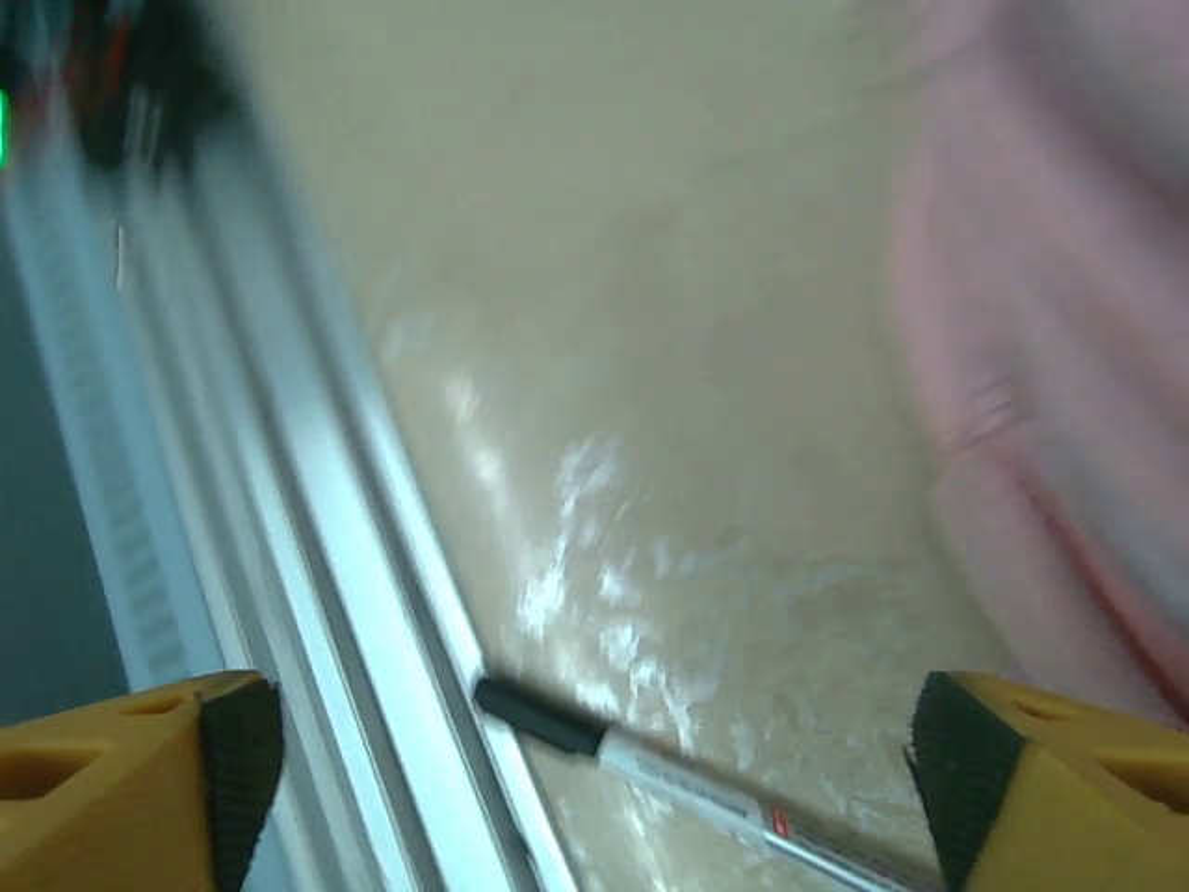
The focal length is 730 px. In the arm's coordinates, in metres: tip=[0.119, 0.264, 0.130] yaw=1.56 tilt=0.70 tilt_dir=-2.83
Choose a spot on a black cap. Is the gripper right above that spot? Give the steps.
Black cap: at (539, 716)
Spot straight below the gripper: (704, 637)
Gap right in the picture: about -0.047 m
Gap up in the picture: about -0.023 m
Picture right, in the arm's axes = (cos(yaw), sin(yaw)) = (cos(1.56), sin(1.56)) = (0.011, 1.000)
Picture up, in the arm's axes = (-sin(yaw), cos(yaw)) = (-1.000, 0.011)
Move = gap right * picture right + gap up * picture up = -0.047 * (0.011, 1.000) + (-0.023) * (-1.000, 0.011) = (0.022, -0.047) m
New position = tip + move = (0.119, 0.264) + (0.022, -0.047) = (0.141, 0.217) m
Length of the move = sqrt(0.022^2 + (-0.047)^2) = 0.052 m
Lined up (within 0.02 m)? 0.052 >= 0.02, so no
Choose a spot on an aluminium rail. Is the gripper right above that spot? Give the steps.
Aluminium rail: at (279, 463)
Spot straight below the gripper: (704, 637)
Gap right in the picture: about -0.144 m
Gap up in the picture: about 0.054 m
Picture right, in the arm's axes = (cos(yaw), sin(yaw)) = (cos(1.56), sin(1.56)) = (0.011, 1.000)
Picture up, in the arm's axes = (-sin(yaw), cos(yaw)) = (-1.000, 0.011)
Move = gap right * picture right + gap up * picture up = -0.144 * (0.011, 1.000) + 0.054 * (-1.000, 0.011) = (-0.056, -0.143) m
New position = tip + move = (0.119, 0.264) + (-0.056, -0.143) = (0.063, 0.121) m
Length of the move = sqrt((-0.056)^2 + (-0.143)^2) = 0.154 m
Lined up (within 0.02 m)? 0.154 >= 0.02, so no
